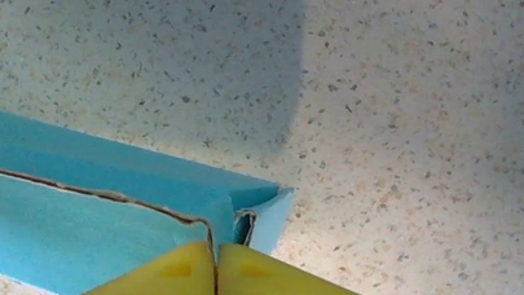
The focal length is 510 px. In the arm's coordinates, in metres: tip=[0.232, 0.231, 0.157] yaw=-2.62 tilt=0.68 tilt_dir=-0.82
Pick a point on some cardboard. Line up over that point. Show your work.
Cardboard: at (57, 208)
Spot straight below the gripper: (273, 221)
Gap right in the picture ≈ -0.036 m
Gap up in the picture ≈ 0.011 m
Picture right, in the arm's axes = (cos(yaw), sin(yaw)) = (cos(-2.62), sin(-2.62)) = (-0.867, -0.498)
Picture up, in the arm's axes = (-sin(yaw), cos(yaw)) = (0.498, -0.867)
Move = gap right × picture right + gap up × picture up = -0.036 × (-0.867, -0.498) + 0.011 × (0.498, -0.867) = (0.037, 0.008) m
Target = tip + move = (0.232, 0.231) + (0.037, 0.008) = (0.269, 0.239) m
Distance to move = √(0.037² + 0.008²) = 0.038 m
Lined up before moving (within 0.02 m)? 0.038 ≥ 0.02, so no
